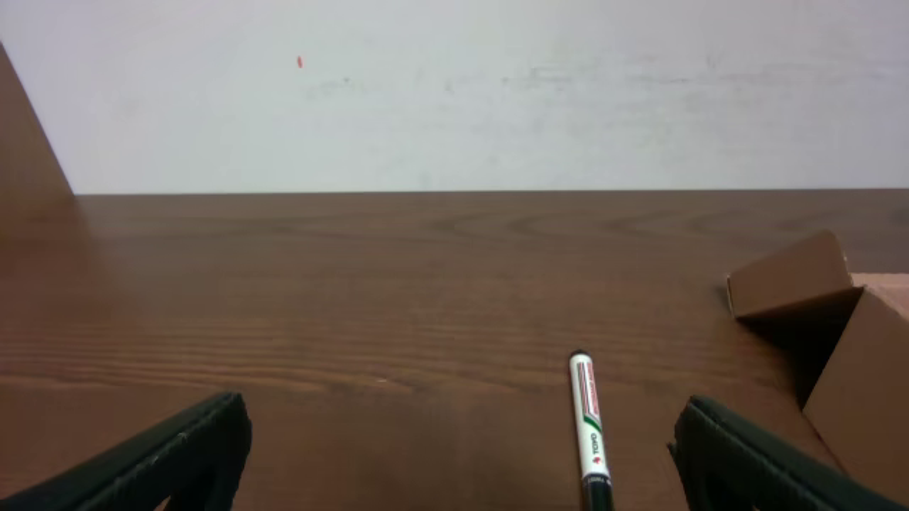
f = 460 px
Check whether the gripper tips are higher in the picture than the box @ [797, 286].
no
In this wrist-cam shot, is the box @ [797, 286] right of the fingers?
yes
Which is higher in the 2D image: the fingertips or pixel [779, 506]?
the fingertips
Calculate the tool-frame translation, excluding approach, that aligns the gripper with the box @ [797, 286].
225 mm right / 78 mm down
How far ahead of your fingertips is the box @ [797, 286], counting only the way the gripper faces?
approx. 192 mm
